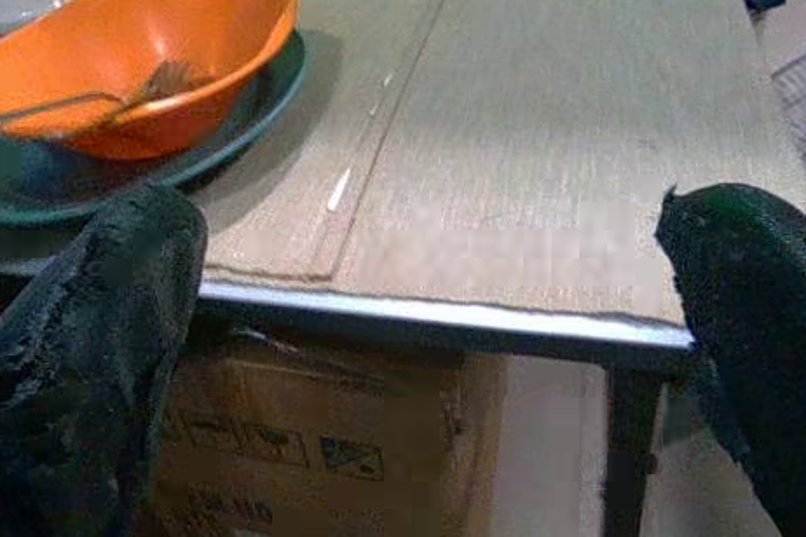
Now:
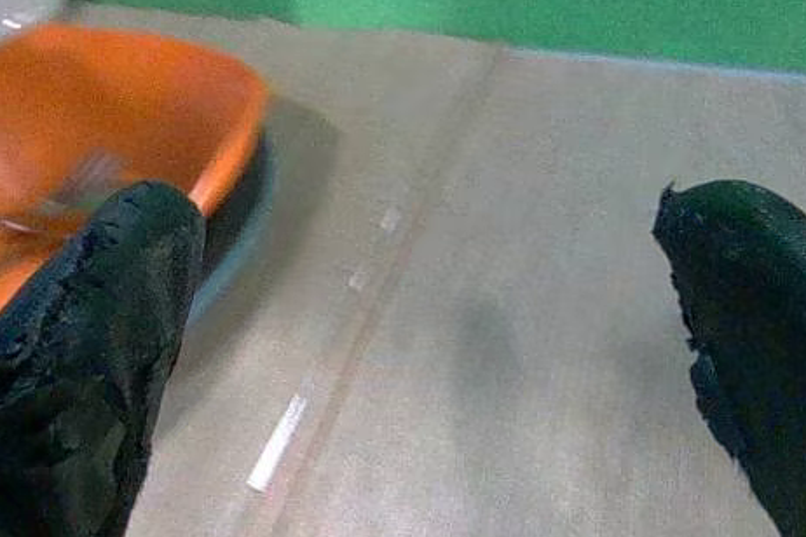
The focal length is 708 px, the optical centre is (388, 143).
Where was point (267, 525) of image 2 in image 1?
[342, 224]
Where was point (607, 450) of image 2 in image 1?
[551, 164]
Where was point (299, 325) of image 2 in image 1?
[338, 137]
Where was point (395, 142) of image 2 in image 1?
[383, 41]
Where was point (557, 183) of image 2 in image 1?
[502, 49]
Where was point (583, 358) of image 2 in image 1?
[531, 127]
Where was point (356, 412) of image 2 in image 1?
[387, 170]
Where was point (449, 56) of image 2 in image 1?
out of view
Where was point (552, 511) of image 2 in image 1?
[520, 193]
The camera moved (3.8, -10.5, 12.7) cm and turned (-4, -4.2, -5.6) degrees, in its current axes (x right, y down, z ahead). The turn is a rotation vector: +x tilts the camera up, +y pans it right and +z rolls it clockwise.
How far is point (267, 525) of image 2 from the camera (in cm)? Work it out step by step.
Match in image 1: (342, 224)
Lens distortion: small
With the camera's turn undone = (342, 224) rotated by (4, 4.2, 5.6) degrees = (389, 172)
Parallax in y = 172 - 525 = -353 px
Pixels from centre = 172 - 143 = 29 px
Depth = (focal length × move down - pixels from centre × move ahead) / parallax = (708 × (-10.5) - 29 × 12.7) / (-353) = (-7434 - 368.3) / (-353) = -7802.3 / (-353) = 22.1 cm
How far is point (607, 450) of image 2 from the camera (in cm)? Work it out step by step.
Match in image 1: (551, 164)
Lens distortion: small
With the camera's turn undone = (551, 164) rotated by (4, 4.2, 5.6) degrees = (606, 133)
Parallax in y = 133 - 450 = -317 px
Pixels from centre = 133 - 143 = -10 px
Depth = (focal length × move down - pixels from centre × move ahead) / parallax = (708 × (-10.5) - (-10) × 12.7) / (-317) = (-7434 - (-127)) / (-317) = -7307 / (-317) = 23.1 cm
